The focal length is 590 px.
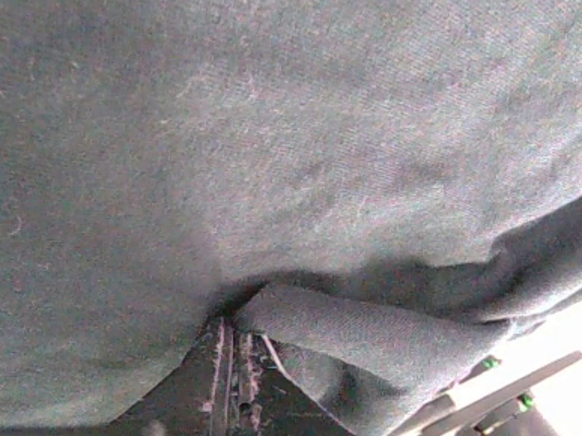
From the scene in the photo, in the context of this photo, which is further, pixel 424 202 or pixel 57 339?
pixel 424 202

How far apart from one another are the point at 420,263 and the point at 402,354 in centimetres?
2.8

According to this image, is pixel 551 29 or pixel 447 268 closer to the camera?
pixel 551 29

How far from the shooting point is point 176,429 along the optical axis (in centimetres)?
7.5

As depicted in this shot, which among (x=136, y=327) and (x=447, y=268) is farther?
(x=447, y=268)

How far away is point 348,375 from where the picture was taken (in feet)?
0.578

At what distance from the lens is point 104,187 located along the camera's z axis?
0.302 ft

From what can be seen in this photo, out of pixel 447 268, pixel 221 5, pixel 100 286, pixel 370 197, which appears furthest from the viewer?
pixel 447 268

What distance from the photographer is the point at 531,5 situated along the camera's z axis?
0.113 m

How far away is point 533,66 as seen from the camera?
127 millimetres

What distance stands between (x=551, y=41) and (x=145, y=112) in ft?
0.278

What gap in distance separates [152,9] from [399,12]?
42 millimetres

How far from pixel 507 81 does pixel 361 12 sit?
0.152ft

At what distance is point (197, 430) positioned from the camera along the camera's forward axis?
0.075 metres

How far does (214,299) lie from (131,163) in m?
0.048

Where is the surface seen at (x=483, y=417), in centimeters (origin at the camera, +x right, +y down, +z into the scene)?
(13.9, 14.5, 42.6)

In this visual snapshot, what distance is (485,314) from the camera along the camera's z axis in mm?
188

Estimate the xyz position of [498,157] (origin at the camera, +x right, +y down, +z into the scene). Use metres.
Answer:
(0.049, -0.014, 0.144)

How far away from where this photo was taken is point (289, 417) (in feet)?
0.269

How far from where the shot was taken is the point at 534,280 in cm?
19.1

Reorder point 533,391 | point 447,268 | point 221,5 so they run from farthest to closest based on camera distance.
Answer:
point 533,391, point 447,268, point 221,5

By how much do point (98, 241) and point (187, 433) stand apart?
0.041 metres

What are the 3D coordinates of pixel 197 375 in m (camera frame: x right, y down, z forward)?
(-0.016, 0.027, 0.100)
